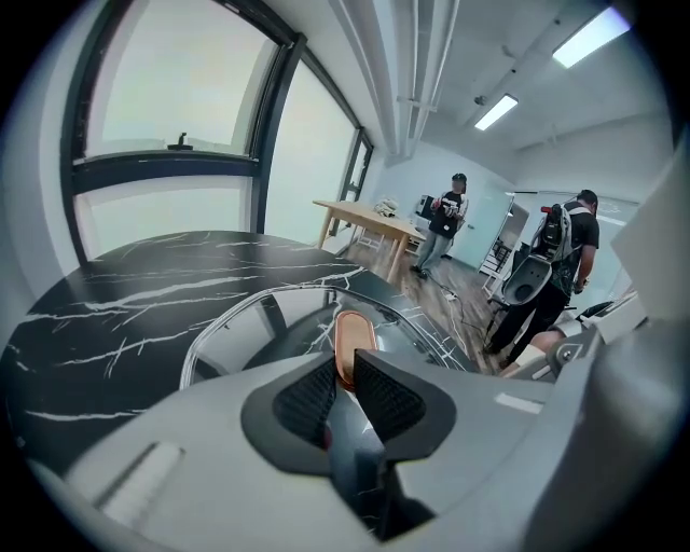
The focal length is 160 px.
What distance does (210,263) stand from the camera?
0.252 m

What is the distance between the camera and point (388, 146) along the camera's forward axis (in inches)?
105.30

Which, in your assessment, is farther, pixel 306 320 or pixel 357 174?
pixel 357 174

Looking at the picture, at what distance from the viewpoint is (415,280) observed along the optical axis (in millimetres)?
2308

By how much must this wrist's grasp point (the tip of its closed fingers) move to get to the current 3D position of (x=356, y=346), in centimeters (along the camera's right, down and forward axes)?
(0.2, 0.9, 1.6)

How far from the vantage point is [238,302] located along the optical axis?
0.668 feet

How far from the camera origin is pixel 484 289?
2.834 m

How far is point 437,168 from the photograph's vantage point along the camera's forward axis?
304.7 cm

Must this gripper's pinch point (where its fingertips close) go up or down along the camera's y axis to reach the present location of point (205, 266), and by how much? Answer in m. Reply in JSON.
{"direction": "up", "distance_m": 0.062}

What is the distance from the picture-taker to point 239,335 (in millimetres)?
162

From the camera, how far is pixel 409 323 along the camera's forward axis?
0.855ft

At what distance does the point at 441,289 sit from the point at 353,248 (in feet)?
5.200

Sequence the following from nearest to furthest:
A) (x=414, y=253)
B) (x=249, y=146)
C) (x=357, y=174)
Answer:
1. (x=249, y=146)
2. (x=357, y=174)
3. (x=414, y=253)

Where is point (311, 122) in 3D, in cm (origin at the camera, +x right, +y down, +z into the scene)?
(-27.5, -124.3, 104.6)

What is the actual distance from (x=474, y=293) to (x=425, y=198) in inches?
87.28

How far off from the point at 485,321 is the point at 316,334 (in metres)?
2.666

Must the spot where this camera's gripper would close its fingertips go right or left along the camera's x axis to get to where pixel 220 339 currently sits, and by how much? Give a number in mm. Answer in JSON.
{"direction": "left", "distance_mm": 148}

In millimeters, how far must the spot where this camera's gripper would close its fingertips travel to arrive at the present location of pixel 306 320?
121

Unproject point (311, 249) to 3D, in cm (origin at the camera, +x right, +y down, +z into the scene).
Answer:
(-8.7, -5.8, 41.9)

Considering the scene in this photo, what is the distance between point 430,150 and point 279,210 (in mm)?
3799

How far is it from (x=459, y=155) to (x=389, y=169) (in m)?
1.748

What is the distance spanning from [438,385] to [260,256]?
0.359 metres

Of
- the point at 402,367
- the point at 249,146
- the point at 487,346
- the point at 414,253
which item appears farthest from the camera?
the point at 414,253

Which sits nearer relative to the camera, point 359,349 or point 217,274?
point 359,349

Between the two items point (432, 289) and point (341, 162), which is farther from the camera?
point (432, 289)

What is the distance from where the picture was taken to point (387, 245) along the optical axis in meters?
3.451

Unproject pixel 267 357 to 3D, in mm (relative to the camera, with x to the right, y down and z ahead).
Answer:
(-82, 93, 153)
